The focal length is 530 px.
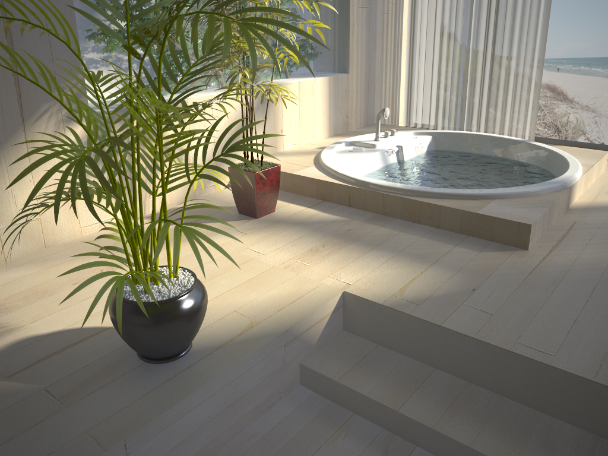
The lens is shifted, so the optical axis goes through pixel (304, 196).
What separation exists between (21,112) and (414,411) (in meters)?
2.00

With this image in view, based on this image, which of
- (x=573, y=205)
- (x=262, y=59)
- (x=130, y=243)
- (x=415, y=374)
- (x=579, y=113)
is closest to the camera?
(x=130, y=243)

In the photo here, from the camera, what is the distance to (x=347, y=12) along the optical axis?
13.2 feet

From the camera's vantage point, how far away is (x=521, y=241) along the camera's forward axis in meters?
2.37

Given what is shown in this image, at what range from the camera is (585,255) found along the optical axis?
2.31 metres

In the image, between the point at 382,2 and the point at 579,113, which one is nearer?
the point at 382,2

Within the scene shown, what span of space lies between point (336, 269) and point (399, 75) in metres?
3.02

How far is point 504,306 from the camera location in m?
1.91

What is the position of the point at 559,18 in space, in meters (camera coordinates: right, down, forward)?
(6.08, -4.23, 12.51)

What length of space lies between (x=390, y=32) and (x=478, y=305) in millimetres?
3168

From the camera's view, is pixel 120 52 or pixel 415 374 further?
pixel 120 52

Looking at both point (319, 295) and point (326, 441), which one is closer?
point (326, 441)

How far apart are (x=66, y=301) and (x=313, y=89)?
7.88ft

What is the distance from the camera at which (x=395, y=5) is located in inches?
177

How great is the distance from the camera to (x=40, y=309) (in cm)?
195

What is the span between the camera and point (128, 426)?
4.52ft

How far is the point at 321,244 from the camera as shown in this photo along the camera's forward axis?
247 cm

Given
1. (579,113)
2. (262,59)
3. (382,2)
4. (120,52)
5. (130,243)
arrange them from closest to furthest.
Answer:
(130,243) → (120,52) → (262,59) → (382,2) → (579,113)

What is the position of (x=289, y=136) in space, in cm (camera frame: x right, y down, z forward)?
(-10, -42, 374)

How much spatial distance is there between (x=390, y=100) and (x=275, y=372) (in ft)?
11.2

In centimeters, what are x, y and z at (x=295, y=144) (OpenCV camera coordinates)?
(-6, -38, 381)

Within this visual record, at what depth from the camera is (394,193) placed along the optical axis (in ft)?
9.06

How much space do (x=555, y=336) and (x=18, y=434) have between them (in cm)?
161
